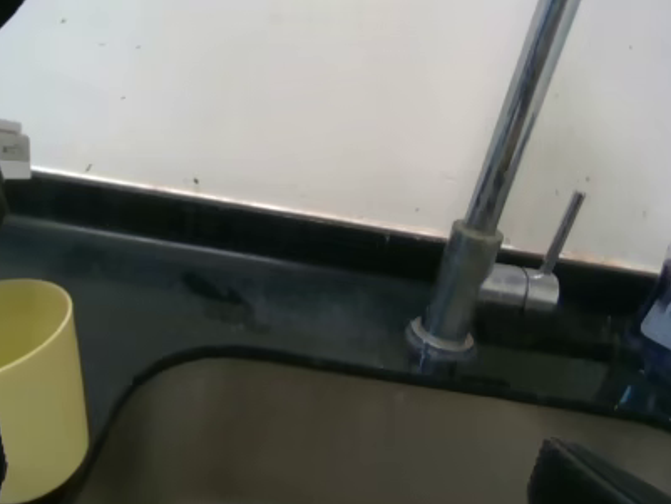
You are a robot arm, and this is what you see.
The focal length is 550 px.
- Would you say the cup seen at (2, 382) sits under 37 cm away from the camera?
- yes
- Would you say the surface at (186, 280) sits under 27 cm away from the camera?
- no
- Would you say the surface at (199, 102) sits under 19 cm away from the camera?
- no
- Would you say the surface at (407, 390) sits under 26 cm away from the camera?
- no
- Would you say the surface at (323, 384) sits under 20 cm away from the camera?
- no
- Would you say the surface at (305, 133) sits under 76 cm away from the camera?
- yes
